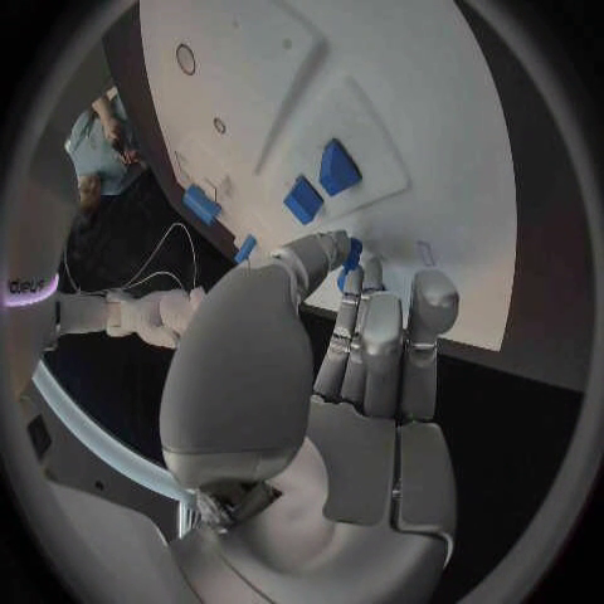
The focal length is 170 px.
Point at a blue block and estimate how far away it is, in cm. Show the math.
Pixel: (339, 170)
Opposite edges: (323, 152), (347, 187)
Span in the image = sqrt((347 - 323)^2 + (187 - 152)^2) = 42 px
Physical span: about 2.1 cm
Depth = focal length * physical span / span in the image = 170 * 2.1 / 42 = 8.5 cm
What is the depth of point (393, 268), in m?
0.143
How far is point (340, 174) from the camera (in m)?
0.079
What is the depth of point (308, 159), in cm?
9.6
